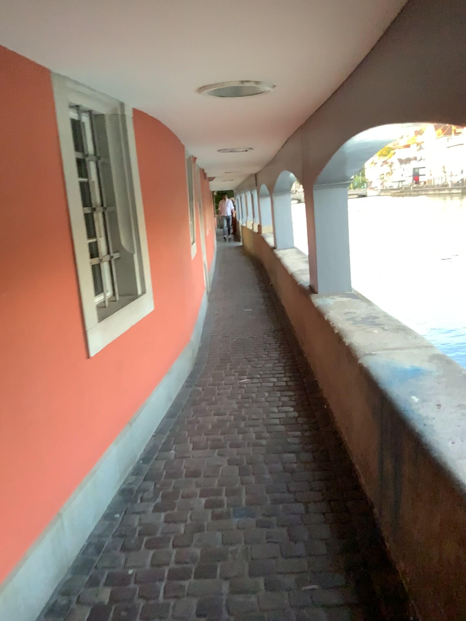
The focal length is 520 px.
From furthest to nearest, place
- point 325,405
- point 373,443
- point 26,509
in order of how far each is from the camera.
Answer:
1. point 325,405
2. point 373,443
3. point 26,509

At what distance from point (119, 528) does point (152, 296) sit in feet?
5.38

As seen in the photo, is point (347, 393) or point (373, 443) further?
point (347, 393)

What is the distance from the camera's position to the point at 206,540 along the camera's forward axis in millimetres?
2182

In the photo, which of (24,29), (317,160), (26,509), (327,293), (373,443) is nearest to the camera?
(24,29)

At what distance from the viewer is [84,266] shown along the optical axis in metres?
2.45

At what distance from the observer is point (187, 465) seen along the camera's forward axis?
2811mm

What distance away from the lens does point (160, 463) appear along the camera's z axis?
9.36ft

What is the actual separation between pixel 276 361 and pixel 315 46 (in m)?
2.91

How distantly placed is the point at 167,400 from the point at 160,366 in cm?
25

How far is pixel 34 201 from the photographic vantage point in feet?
6.46

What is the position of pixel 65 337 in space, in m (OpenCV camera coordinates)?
(-0.70, 0.14, 2.18)

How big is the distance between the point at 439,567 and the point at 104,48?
198 cm

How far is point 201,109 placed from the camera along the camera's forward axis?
313 cm

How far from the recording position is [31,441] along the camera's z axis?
1884mm

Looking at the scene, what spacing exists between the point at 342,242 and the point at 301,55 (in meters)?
2.19

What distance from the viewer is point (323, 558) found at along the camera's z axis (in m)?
2.03

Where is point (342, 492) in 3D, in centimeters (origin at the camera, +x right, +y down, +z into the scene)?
(52, 90, 245)

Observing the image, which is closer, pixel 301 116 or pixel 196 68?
pixel 196 68

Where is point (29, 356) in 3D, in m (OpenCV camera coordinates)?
(-0.74, 0.19, 1.88)

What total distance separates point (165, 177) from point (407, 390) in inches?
102

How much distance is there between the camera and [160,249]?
149 inches

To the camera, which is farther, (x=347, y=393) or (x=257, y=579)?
(x=347, y=393)
